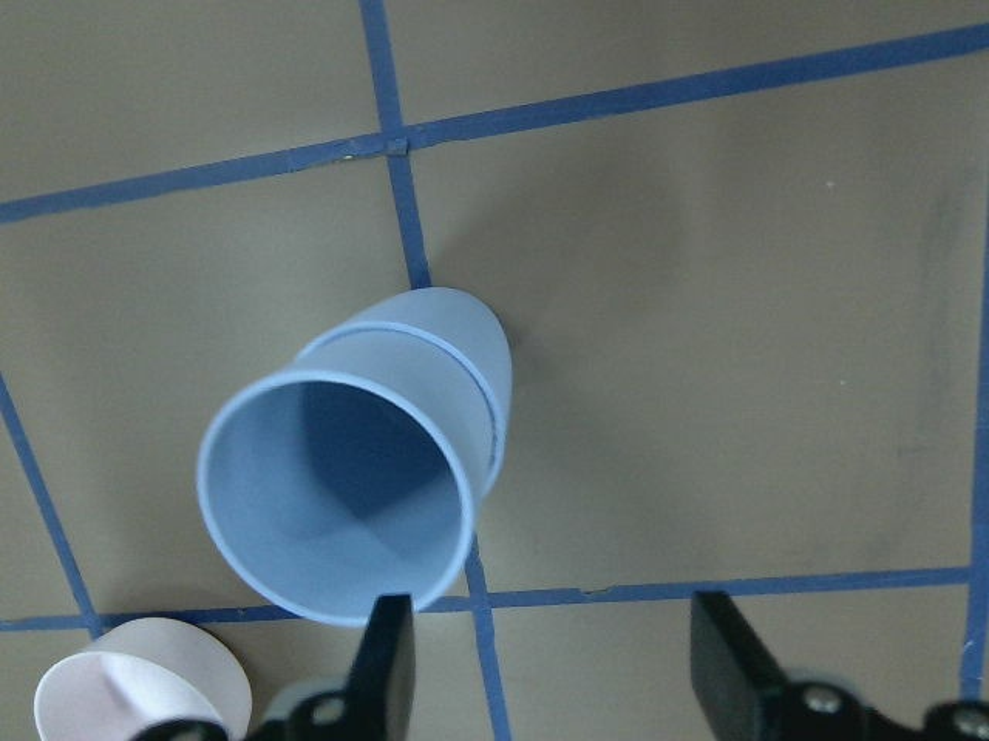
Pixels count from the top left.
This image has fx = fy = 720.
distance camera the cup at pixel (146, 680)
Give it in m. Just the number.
0.434
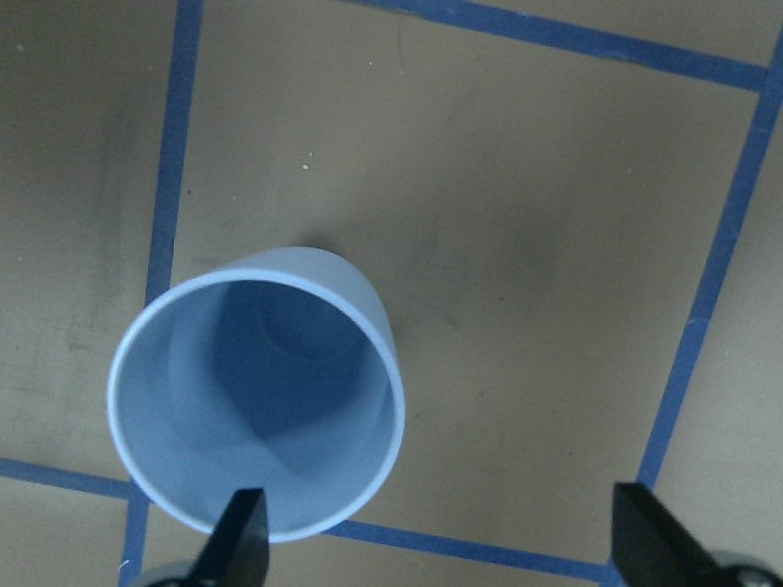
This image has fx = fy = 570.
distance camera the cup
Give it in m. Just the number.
0.232
